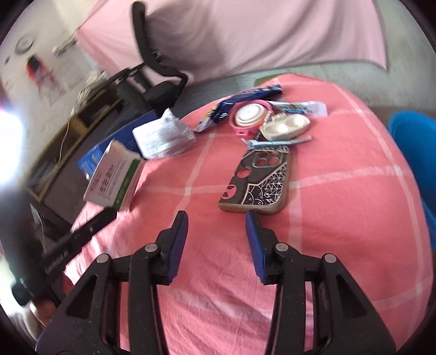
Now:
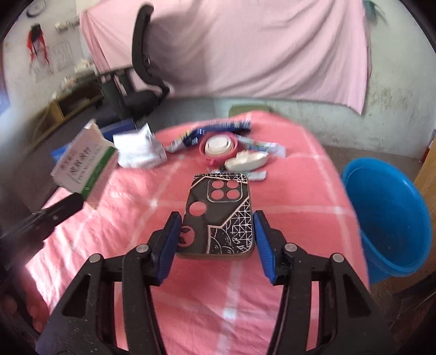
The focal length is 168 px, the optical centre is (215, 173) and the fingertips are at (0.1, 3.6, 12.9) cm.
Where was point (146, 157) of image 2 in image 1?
[173, 143]
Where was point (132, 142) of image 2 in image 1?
[154, 129]
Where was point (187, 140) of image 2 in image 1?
[214, 116]
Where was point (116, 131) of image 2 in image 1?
[137, 124]
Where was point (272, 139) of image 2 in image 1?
[308, 99]
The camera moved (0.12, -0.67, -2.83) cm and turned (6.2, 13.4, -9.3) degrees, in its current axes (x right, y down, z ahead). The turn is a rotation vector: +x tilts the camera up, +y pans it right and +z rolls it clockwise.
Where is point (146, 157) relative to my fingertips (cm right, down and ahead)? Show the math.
Match in image 1: (173, 143)
Lens distortion: too large to triangulate
Estimated depth: about 21.9 cm
Right of the camera: about -9.5 cm
Down from the camera: about -2.2 cm
From the fingertips = (right, down, depth) - fingertips = (-9.5, -2.2, 21.9) - (0.1, 3.6, 12.9) = (-9.6, -5.8, 9.0) cm
If I closed now, would that point be between the fingertips? no
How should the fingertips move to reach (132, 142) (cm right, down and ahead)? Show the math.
Match in image 1: (154, 129)
Lens distortion: too large to triangulate
Estimated depth: about 20.2 cm
Right of the camera: about -11.2 cm
Down from the camera: about -4.2 cm
From the fingertips = (right, down, depth) - fingertips = (-11.2, -4.2, 20.2) - (0.1, 3.6, 12.9) = (-11.3, -7.8, 7.3) cm
If I closed now, would that point be between the fingertips? no
